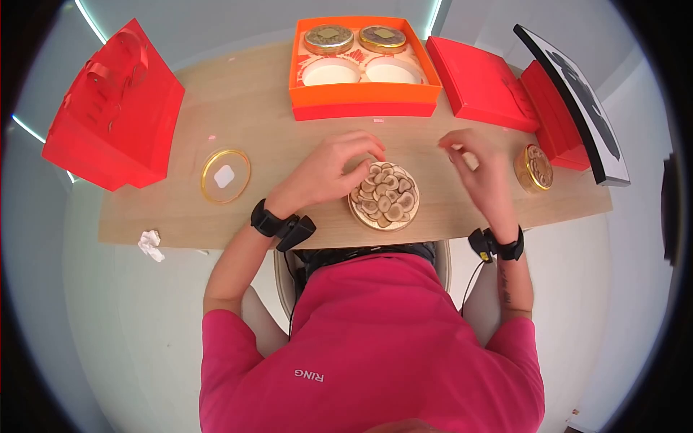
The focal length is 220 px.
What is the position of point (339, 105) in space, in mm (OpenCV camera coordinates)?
(2, -202, 393)

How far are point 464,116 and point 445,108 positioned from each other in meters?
0.056

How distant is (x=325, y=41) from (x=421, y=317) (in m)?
0.580

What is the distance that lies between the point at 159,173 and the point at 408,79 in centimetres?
59.8

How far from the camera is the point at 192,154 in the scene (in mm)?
427

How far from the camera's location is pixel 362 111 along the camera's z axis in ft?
1.325

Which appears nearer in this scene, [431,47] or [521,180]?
[521,180]

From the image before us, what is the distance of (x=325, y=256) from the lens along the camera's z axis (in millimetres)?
517

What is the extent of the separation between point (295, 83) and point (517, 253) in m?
0.506

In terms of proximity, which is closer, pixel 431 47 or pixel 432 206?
pixel 432 206

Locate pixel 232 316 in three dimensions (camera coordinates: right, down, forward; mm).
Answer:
(-172, 173, 299)

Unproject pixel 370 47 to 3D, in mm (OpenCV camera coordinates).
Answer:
(73, -376, 409)

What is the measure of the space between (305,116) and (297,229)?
0.231 metres

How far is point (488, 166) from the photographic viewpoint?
0.232 metres

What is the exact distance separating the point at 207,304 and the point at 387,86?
523 mm

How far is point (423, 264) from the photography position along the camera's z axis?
1.443 ft

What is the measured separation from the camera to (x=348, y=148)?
280mm

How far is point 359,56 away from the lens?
0.409 meters

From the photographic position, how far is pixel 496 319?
0.327 metres

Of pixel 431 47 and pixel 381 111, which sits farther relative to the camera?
pixel 431 47

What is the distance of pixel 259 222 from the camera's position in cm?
29.6
